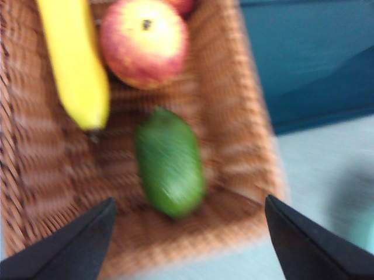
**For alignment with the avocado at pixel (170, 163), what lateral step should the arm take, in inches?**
left by 0.7 inches

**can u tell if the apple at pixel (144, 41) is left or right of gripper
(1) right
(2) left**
2

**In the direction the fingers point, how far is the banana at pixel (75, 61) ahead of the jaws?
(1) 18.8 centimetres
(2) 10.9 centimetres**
2

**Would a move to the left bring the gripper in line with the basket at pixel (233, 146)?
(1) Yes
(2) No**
2

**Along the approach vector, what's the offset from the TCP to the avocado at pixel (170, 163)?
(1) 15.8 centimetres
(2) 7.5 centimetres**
2

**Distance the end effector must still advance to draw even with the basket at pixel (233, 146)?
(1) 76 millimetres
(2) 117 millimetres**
2

